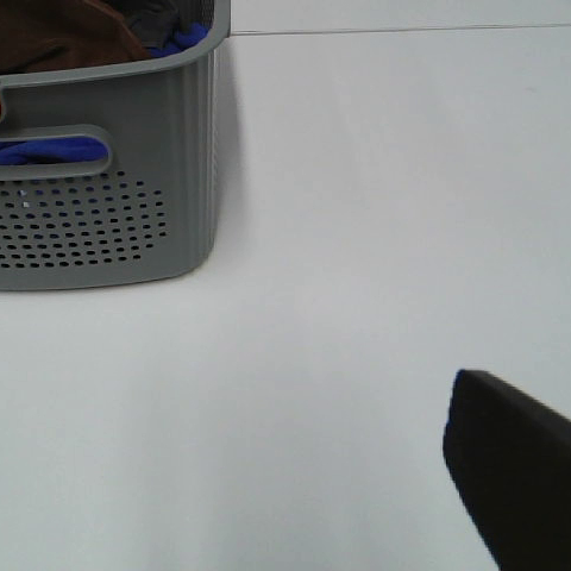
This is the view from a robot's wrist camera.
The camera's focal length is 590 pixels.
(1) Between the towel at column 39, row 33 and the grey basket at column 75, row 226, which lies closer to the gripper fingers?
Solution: the grey basket
